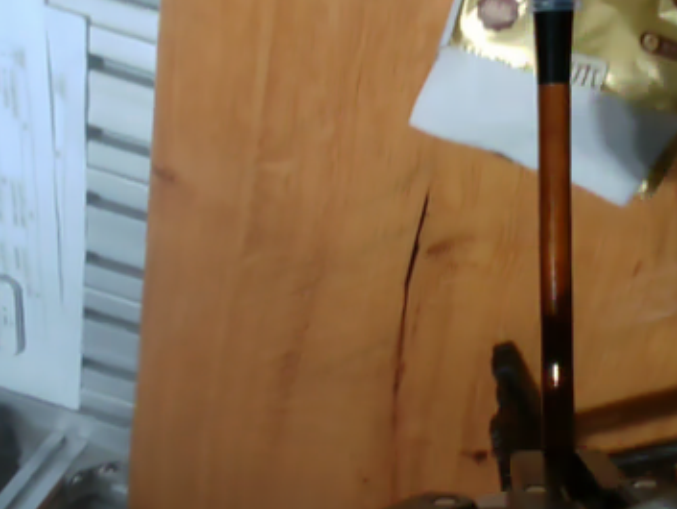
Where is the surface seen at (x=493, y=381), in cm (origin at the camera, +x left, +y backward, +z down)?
(-9.9, -54.8, 8.1)

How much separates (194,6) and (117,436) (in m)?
0.336

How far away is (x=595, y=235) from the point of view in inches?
18.99

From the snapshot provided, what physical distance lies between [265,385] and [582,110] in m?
0.306

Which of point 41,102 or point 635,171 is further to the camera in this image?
point 41,102

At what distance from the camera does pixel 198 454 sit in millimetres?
648

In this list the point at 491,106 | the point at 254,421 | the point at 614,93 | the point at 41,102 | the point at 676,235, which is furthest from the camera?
the point at 254,421

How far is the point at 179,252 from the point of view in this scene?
56.5 cm

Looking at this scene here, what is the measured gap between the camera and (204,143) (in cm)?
52.1

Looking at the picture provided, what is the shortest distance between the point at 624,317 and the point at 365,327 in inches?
6.35

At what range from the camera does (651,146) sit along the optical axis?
38.9cm

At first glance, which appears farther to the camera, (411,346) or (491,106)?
(411,346)

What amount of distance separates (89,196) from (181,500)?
252 mm

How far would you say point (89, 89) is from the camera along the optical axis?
1.733 ft

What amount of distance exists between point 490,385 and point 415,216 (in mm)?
127

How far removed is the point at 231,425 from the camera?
62.5cm

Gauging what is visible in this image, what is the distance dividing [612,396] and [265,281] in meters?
0.231

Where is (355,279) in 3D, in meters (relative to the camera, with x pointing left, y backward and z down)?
(-0.011, -0.539, 0.016)

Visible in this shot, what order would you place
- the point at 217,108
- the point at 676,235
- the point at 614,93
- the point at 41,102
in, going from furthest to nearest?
1. the point at 41,102
2. the point at 217,108
3. the point at 676,235
4. the point at 614,93

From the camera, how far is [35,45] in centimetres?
52.3

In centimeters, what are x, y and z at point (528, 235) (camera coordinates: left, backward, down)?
(-11.0, -49.4, -1.1)

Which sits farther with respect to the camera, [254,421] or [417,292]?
[254,421]

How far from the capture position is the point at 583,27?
14.94 inches
